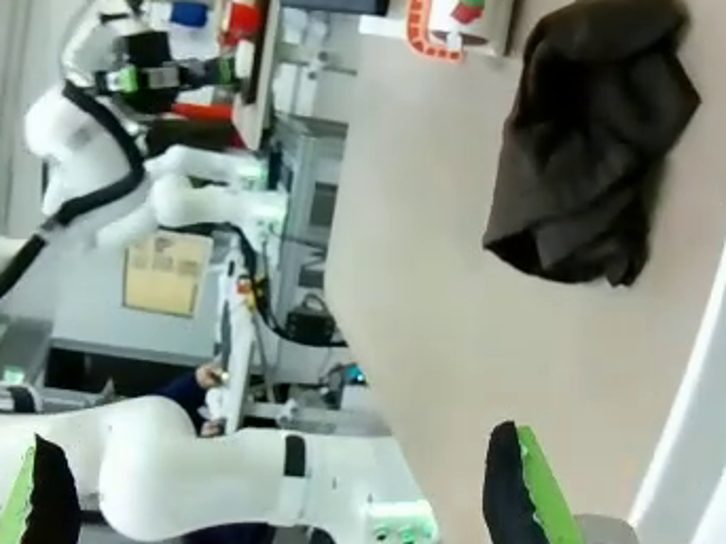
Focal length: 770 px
A straight line from the surface at 458,343 to the cloth seen at 591,134 would be 24.6 centimetres long.
Of the table seen at 439,246 and the cloth seen at 591,134, the lower depth value goes to the cloth.
Of the surface at 608,405 and the surface at 458,343, the camera is closer to the surface at 608,405.
Measured from the camera, the surface at 648,424 is 32.3 centimetres away.
The range offset of the surface at 202,193 beyond the surface at 710,68 is 189.4 centimetres.
The range from the camera to the surface at 142,519 is 75.6 centimetres.
